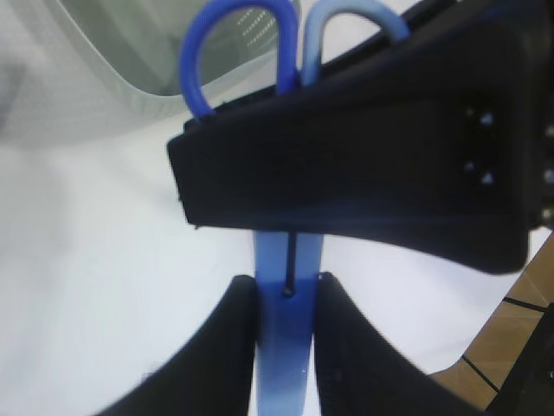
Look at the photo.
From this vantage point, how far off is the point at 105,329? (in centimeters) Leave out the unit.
32.3
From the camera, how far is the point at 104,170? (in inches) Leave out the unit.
13.4
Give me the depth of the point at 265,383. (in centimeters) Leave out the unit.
12.0
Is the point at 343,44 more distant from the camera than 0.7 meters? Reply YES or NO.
NO
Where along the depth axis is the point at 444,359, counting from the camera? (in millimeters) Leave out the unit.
425
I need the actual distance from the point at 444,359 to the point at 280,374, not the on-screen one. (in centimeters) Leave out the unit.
36.5
